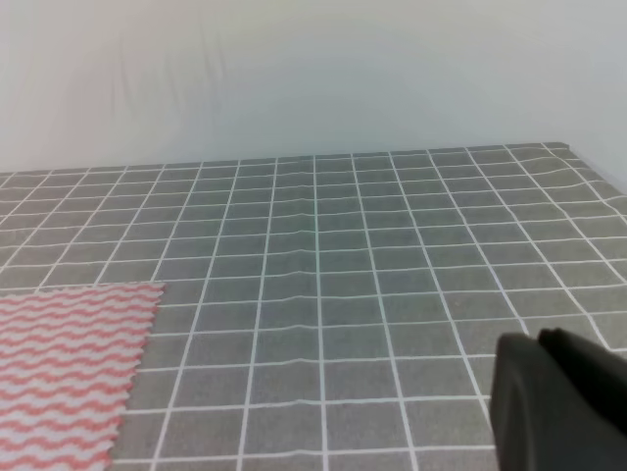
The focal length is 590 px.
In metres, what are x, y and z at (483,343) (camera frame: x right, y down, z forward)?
(0.105, 0.053, 0.347)

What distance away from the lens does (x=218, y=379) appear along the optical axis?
0.335 metres

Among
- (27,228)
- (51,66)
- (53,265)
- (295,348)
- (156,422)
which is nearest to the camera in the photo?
(156,422)

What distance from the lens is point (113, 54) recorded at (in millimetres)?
568

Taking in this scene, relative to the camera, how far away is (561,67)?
1.894 ft

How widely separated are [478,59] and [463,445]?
0.411m

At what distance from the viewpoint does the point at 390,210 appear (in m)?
0.509

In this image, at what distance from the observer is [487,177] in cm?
55.6

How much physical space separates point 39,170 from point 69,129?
0.058 m

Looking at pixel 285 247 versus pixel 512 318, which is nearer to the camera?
pixel 512 318

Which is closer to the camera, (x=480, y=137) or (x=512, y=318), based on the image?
(x=512, y=318)

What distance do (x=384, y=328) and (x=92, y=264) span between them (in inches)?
9.10

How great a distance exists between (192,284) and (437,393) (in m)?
0.195

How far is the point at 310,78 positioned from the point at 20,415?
40.0cm

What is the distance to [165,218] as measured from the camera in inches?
20.43

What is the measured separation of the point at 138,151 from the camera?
2.039 feet

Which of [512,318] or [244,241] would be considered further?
[244,241]

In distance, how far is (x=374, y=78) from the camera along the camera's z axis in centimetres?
58.3

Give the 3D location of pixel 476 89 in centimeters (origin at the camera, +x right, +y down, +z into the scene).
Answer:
(17.2, -16.0, 59.0)

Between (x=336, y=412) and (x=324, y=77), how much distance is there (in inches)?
14.70

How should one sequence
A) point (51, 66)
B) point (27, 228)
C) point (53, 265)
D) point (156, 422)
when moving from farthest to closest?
point (51, 66) > point (27, 228) > point (53, 265) > point (156, 422)

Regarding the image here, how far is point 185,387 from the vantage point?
1.086 ft

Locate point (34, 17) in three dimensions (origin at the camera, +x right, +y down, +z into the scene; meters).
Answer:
(-0.245, -0.216, 0.551)
